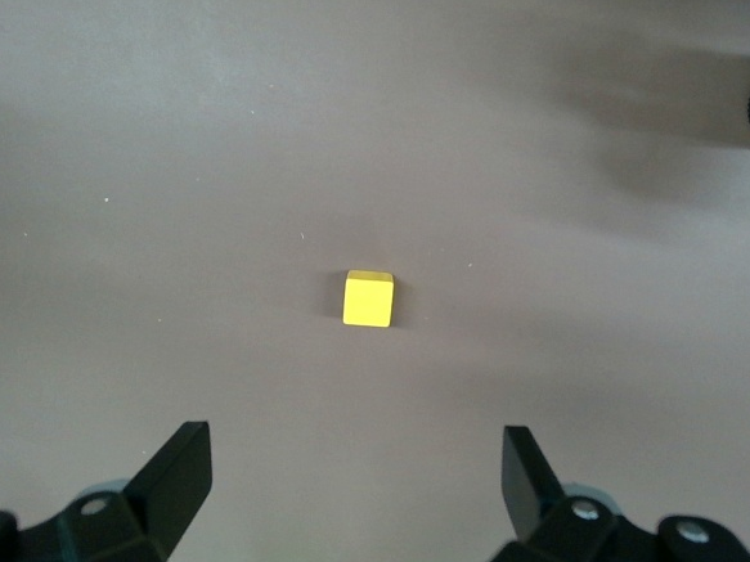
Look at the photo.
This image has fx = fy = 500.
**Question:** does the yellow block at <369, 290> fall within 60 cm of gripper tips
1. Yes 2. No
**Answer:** 1.

